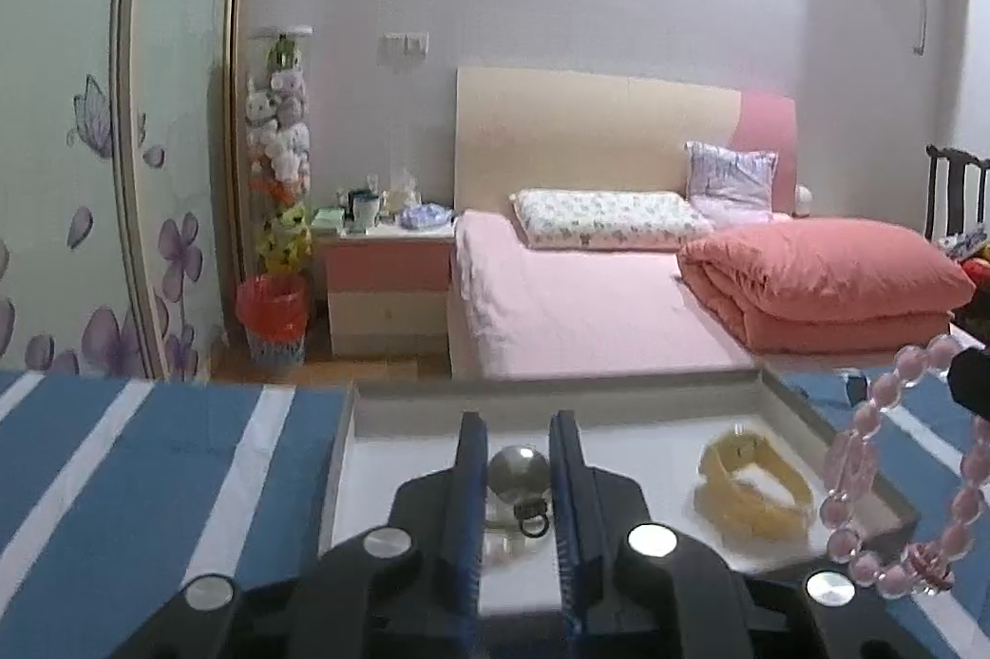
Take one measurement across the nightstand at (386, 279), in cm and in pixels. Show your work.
True span ≈ 47.0 cm
Opposite edges: (384, 224), (389, 354)
Apparent span = √((389 − 384)² + (354 − 224)²) = 130 px
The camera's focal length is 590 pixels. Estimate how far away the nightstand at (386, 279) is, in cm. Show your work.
Depth = focal length × true span ÷ apparent span = 590 × 47.0 ÷ 130 = 213.3 cm
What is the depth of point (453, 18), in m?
2.07
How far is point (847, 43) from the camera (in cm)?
232.5
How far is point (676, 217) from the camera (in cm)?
200.8
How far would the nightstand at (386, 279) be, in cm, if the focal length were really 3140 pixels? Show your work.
Depth = focal length × true span ÷ apparent span = 3140 × 47.0 ÷ 130 = 1135.2 cm
